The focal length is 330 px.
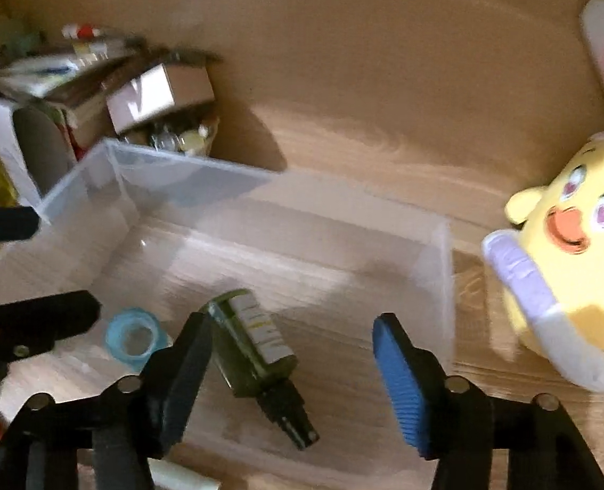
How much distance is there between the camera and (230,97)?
11.31 inches

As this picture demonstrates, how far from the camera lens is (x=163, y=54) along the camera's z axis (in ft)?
0.759

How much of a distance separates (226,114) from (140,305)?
199 mm

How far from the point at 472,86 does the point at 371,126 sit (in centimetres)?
9.8

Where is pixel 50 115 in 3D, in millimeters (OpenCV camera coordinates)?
(-216, -112, 205)

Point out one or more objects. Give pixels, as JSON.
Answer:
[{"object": "clear plastic bin", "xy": [445, 281]}]

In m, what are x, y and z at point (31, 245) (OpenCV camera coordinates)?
(-0.175, 0.001, 0.160)

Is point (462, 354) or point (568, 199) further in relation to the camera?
point (462, 354)

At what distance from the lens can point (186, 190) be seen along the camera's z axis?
0.232m

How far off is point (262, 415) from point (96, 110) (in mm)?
280

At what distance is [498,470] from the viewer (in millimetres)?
155

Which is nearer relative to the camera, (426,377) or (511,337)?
(426,377)

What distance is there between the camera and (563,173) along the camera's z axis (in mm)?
193

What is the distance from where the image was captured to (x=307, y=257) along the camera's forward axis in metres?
0.254

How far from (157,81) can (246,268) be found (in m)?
0.166

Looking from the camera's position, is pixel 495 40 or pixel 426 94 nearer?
pixel 495 40

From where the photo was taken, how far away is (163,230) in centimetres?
26.5

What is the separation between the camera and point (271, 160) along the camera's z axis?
1.070 ft
